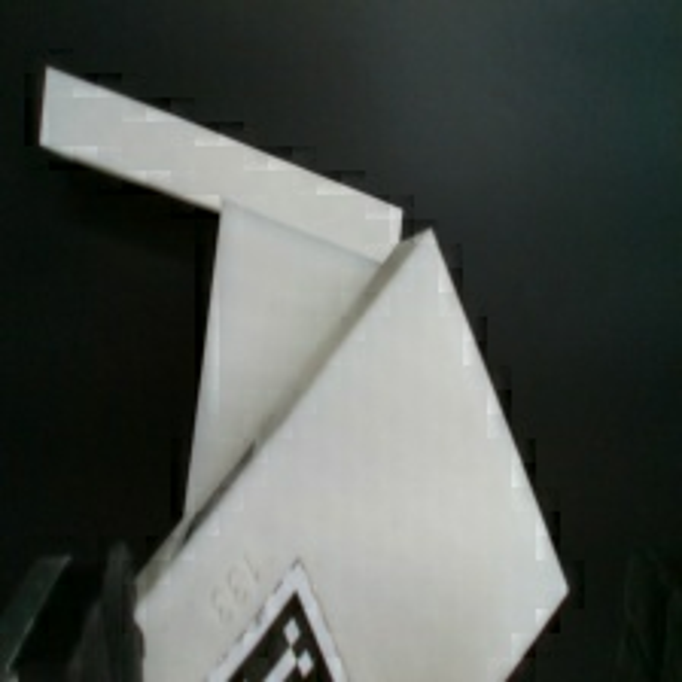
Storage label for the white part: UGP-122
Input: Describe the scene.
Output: A pale, angular object made of flat panels is seen up close against a dark background. The nearest panel has a raised number and a black-and-white square-patterned marker on it. Dark gripper parts show at the lower edges.
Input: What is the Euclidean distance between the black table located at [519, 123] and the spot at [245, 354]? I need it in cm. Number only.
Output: 21.8
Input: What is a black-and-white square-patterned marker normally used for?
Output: It lets a camera identify an object and work out its position and orientation.
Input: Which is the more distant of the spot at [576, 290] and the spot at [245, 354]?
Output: spot at [576, 290]
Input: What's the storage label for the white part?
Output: UGP-122
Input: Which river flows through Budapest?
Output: The Danube
